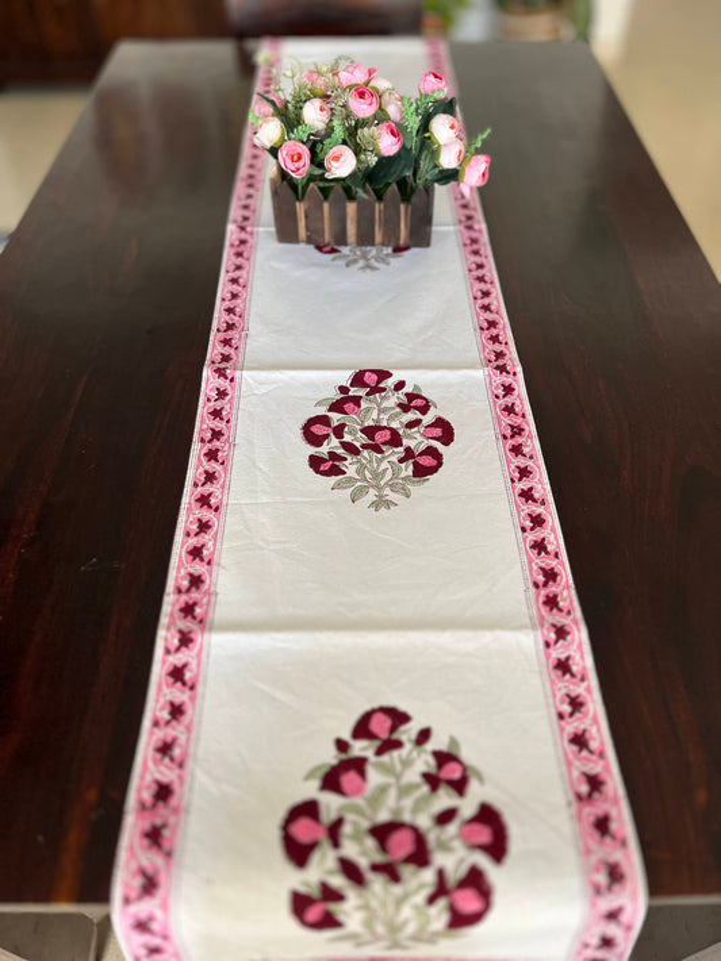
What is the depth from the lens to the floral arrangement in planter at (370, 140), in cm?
128.8
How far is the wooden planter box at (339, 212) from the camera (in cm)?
137.2
